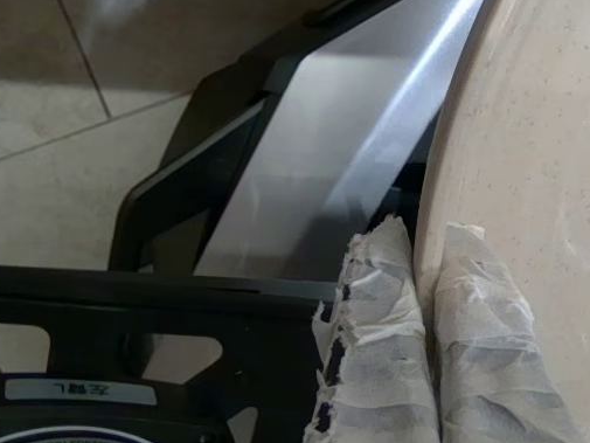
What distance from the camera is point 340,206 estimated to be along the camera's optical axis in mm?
475

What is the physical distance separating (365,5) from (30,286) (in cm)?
29.5

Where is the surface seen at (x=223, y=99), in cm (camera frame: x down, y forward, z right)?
(-7.9, 52.2, -4.6)

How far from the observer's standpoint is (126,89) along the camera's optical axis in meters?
0.665

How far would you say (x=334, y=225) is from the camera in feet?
1.573

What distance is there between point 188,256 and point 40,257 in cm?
25.9

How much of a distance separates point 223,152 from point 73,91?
0.793 ft

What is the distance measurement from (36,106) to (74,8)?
0.279ft

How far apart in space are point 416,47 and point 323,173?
92mm

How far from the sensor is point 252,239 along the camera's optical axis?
18.86 inches

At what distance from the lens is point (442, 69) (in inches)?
18.06

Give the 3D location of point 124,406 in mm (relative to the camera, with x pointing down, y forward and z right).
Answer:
(55, 227, -50)

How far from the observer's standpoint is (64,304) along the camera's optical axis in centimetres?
22.8

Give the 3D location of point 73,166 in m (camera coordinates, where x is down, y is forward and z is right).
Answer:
(-0.045, 0.678, -0.189)

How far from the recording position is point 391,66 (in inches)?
17.77

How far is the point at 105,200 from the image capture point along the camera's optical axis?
700 millimetres

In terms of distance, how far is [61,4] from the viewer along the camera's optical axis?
629mm
